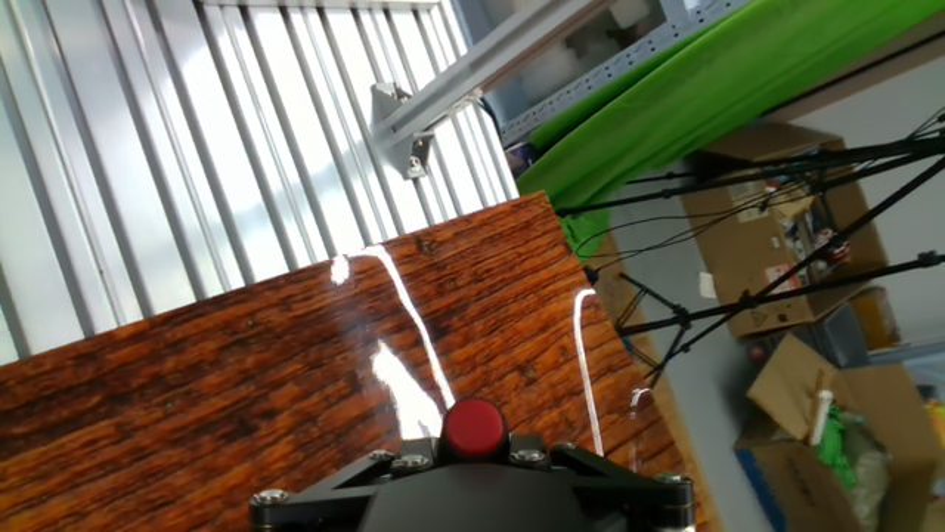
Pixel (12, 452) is 0.0 cm above the table.
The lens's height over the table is 51.9 cm.
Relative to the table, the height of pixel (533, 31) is 20.8 cm.
